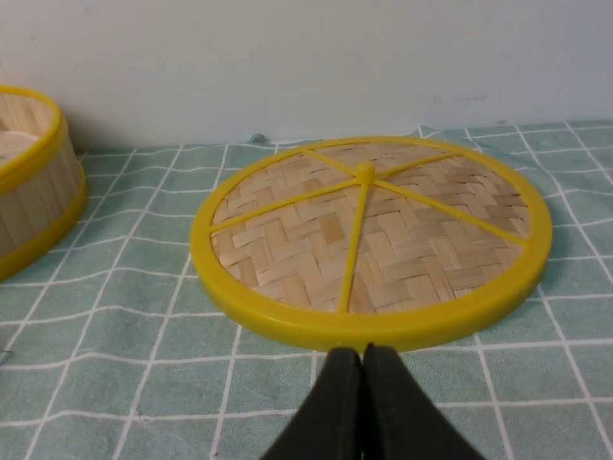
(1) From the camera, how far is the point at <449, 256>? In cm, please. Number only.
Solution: 35.1
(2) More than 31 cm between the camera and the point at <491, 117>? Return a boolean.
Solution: True
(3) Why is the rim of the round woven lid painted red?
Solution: It's yellow, not red.
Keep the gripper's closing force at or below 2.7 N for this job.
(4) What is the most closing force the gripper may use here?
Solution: The gripper may use at most 2.7 N.
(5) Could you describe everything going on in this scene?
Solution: A round woven lid with a yellow rim and yellow spokes lies on a green cloth with a pale grid pattern. Part of a matching yellow-rimmed woven container shows at the left edge, and a plain pale wall is behind. Dark gripper fingers reach in from the bottom.
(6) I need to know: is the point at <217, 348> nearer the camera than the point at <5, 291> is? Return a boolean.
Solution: True
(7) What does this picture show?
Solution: A robot gripper is in front of a yellow-rimmed woven lid on a checked green cloth, with part of a woven container to the left.
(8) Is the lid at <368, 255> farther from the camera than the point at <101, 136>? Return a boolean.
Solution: False
